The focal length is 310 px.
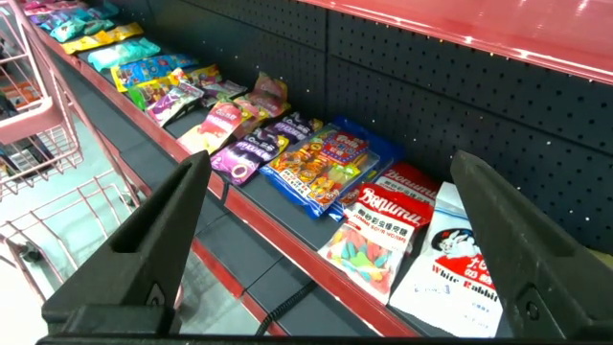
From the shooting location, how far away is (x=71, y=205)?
1.224 metres

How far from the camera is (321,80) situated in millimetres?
715

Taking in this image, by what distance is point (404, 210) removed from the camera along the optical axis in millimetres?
516

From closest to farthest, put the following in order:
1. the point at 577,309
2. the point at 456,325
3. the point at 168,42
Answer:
the point at 577,309
the point at 456,325
the point at 168,42

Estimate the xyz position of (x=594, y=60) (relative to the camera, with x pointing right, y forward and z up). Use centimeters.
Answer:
(12.8, 14.2, 5.1)

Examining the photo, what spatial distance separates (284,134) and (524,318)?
650mm

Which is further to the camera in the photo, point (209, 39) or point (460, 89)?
point (209, 39)

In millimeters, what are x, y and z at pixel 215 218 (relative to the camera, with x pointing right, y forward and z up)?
(-304, 1053, -151)

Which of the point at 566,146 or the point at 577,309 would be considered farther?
the point at 566,146

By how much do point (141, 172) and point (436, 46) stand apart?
1150 mm

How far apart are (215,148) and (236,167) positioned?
86mm

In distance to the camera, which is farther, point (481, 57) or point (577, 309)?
point (481, 57)

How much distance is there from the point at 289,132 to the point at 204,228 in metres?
0.512

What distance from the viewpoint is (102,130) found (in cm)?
139.9

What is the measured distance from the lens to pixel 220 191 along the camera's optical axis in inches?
25.40

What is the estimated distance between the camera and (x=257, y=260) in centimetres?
95.2

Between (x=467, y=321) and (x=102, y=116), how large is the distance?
5.342 feet

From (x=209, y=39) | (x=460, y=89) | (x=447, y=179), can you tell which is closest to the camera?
(x=460, y=89)

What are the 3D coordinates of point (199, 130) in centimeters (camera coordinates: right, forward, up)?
(-25.0, 73.3, 10.0)

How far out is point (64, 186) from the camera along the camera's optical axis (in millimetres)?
1331

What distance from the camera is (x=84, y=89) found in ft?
5.360

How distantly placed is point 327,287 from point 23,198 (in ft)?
4.745

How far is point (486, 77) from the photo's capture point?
1.563 feet
